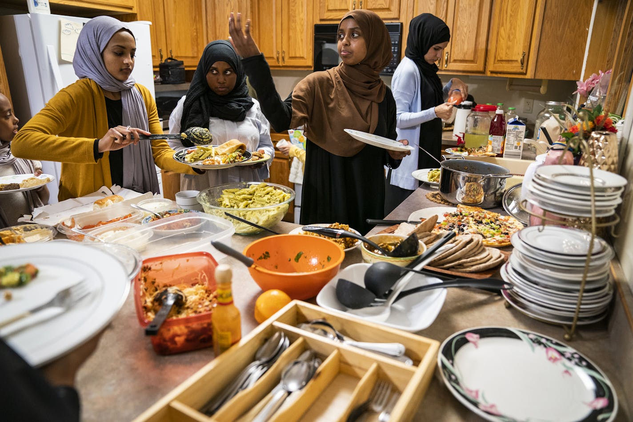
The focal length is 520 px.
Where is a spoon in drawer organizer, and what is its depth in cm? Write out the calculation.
Position in the image: (366, 346)
Edge pixels: (298, 324), (413, 361)
Size in the image = sqrt((413 - 298)**2 + (361 - 324)**2) = 121 px
Real size ~ 19.1 cm
Depth = focal length * real size / size in the image = 520 * 19.1 / 121 = 82.1 cm
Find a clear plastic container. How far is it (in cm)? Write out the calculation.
Position in the image: (170, 235)
Edge pixels: (85, 239), (234, 231)
Size in the image = sqrt((234 - 85)**2 + (239 - 231)**2) = 149 px
Real size ~ 33.6 cm
Depth = focal length * real size / size in the image = 520 * 33.6 / 149 = 117.3 cm
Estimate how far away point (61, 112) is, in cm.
159.7
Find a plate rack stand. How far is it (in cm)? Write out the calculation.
Position in the image: (582, 225)
Edge pixels: (570, 339), (583, 139)
Size in the image = sqrt((583 - 570)**2 + (339 - 139)**2) = 200 px
Real size ~ 36.3 cm
Depth = focal length * real size / size in the image = 520 * 36.3 / 200 = 94.4 cm
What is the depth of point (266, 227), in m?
1.31
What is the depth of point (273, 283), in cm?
94.6
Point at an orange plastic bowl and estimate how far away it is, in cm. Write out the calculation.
Position in the image: (294, 263)
Edge pixels: (243, 253), (340, 265)
Size in the image = sqrt((340 - 243)**2 + (265 - 253)**2) = 98 px
Real size ~ 19.9 cm
Depth = focal length * real size / size in the image = 520 * 19.9 / 98 = 105.6 cm
